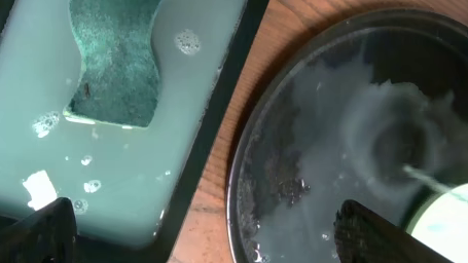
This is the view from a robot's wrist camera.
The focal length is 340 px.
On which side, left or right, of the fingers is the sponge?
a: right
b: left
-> b
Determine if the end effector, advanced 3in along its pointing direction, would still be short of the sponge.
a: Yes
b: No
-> a
